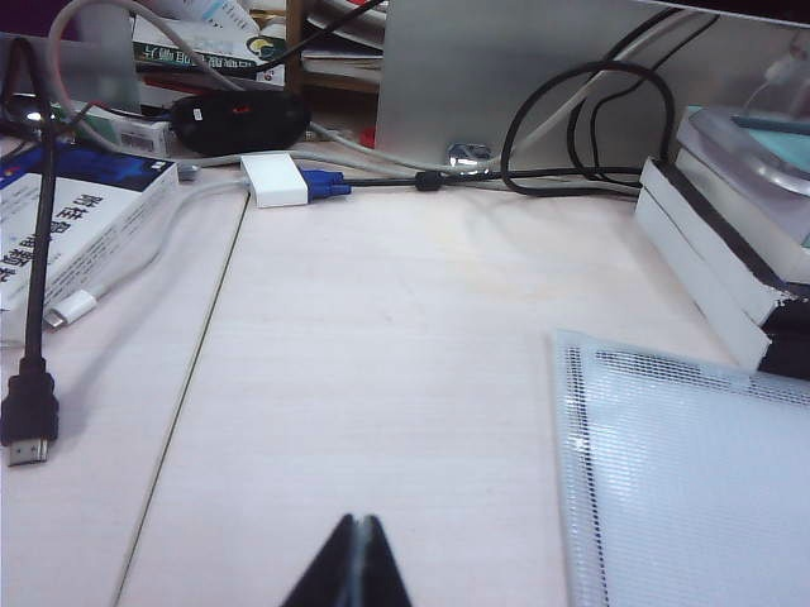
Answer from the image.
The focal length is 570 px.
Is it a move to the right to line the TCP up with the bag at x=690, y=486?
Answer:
Yes
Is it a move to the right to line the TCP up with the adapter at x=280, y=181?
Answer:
No
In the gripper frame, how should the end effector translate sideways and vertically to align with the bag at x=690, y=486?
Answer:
Right by 136 mm; down by 126 mm
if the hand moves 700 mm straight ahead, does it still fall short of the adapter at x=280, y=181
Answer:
No
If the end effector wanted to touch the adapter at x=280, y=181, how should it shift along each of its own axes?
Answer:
Left by 96 mm; down by 48 mm; forward by 356 mm
